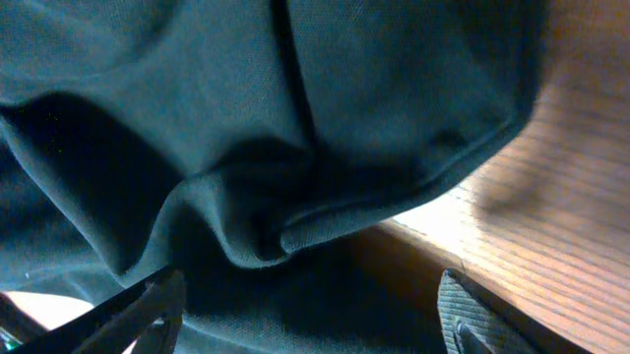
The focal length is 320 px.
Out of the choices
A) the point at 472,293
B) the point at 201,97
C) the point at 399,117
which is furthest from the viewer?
the point at 201,97

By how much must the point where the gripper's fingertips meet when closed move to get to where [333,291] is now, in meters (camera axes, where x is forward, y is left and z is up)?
(0.037, -0.009, -0.013)

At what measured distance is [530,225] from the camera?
0.101 m

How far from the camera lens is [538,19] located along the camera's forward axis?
0.080 meters

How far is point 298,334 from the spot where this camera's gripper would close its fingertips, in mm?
37

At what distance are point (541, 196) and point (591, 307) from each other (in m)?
0.043

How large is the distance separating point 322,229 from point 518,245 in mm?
66

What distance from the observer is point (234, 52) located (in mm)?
110

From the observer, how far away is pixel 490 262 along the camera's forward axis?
0.111 metres

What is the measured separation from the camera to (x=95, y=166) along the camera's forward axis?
0.515ft

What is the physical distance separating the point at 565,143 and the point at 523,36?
3.2cm

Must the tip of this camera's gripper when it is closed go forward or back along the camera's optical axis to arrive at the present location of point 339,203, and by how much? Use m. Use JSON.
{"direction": "forward", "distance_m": 0.022}

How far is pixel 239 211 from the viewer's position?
0.391 ft

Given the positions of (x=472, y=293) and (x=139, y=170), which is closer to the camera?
(x=472, y=293)

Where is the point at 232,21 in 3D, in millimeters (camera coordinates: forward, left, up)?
(106, 26, 51)

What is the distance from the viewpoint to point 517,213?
101 mm

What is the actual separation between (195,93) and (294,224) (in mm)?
65

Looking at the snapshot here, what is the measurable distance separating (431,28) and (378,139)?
3.7cm

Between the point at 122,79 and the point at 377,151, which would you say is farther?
the point at 122,79

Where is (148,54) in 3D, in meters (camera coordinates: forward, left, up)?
(0.127, 0.066, 0.049)

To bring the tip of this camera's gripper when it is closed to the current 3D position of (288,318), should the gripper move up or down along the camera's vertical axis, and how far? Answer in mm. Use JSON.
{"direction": "down", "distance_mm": 21}

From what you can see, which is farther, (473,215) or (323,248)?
(323,248)

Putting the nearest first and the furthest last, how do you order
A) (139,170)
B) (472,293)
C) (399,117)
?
(472,293) → (399,117) → (139,170)

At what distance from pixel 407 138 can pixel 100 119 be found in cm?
14.3

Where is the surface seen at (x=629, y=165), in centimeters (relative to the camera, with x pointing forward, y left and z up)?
(8.5, -8.5, 0.3)

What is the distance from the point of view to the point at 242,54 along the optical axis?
10.9cm

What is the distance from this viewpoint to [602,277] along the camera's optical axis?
9.9 centimetres
